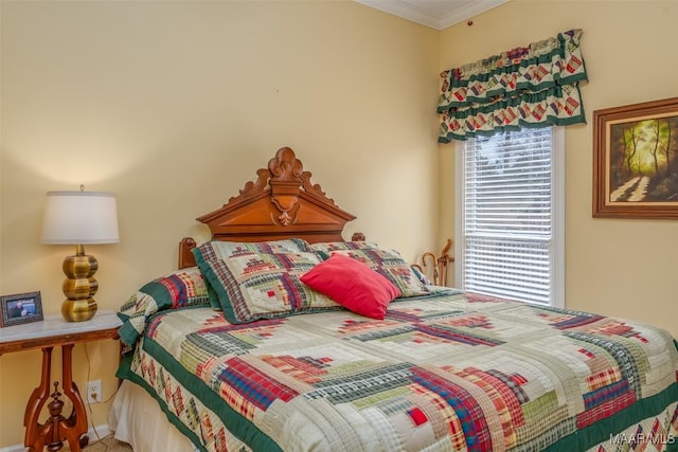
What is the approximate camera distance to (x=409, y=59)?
12.8ft

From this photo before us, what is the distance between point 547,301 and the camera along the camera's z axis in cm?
334

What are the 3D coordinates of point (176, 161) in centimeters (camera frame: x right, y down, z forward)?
(-99, -39, 276)

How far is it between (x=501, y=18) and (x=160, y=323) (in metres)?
3.30

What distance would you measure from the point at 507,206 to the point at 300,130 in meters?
1.74

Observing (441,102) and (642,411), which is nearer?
(642,411)

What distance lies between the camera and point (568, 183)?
3.21 meters

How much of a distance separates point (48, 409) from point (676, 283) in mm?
3504

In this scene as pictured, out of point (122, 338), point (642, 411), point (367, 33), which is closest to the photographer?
point (642, 411)

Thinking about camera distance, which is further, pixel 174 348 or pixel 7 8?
pixel 7 8

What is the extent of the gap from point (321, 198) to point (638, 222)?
2.05 meters

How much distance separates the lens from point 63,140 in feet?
7.93

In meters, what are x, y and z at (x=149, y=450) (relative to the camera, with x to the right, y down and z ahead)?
(-0.85, 1.01, 2.05)

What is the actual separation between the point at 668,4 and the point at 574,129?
85 cm

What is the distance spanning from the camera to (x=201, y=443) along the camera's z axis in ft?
5.13

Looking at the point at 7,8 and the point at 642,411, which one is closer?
the point at 642,411

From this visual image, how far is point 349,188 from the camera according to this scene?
3539mm

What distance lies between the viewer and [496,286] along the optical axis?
12.2 ft

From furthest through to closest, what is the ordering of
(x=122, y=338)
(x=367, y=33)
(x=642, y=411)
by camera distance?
(x=367, y=33)
(x=122, y=338)
(x=642, y=411)

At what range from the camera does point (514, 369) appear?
1.46 m

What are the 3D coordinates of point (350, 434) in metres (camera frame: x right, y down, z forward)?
(0.03, 0.49, 1.07)

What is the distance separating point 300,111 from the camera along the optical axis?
10.7 feet

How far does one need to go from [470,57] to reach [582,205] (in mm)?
1554
